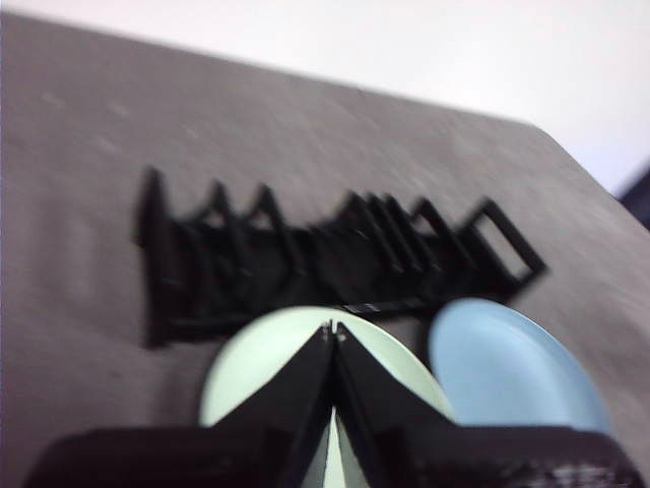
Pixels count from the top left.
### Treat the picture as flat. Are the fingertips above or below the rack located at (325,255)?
below

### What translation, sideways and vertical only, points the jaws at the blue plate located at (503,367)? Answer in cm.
17.4 cm to the right, 21.2 cm down

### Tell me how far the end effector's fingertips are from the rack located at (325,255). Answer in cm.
33.5 cm

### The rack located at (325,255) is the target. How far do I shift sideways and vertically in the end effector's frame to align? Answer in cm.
0.7 cm to the left, 10.2 cm down

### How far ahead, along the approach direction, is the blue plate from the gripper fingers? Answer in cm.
28.5 cm

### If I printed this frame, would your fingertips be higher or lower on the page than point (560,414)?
higher

